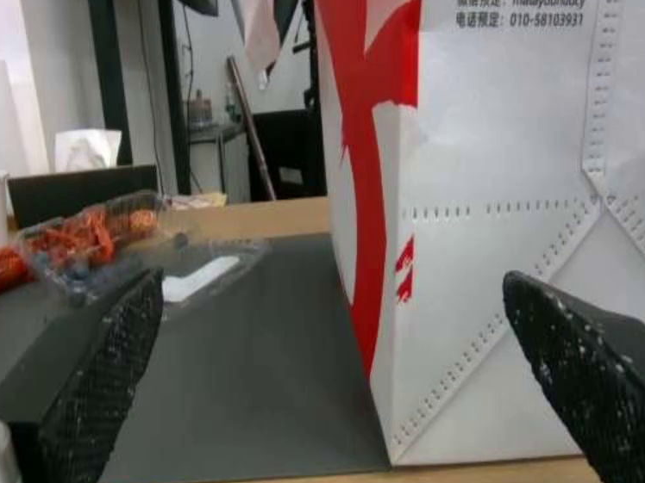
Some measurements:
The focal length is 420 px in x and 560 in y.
- camera depth of the surface at column 376, row 327: 0.21 m
- farther target (the surface at column 352, row 387, the surface at column 456, row 42): the surface at column 352, row 387
- the surface at column 557, row 220 minus the surface at column 119, row 347 depth: 0.09 m
- depth of the surface at column 72, row 187: 0.69 m
- range to the surface at column 228, row 283: 0.44 m
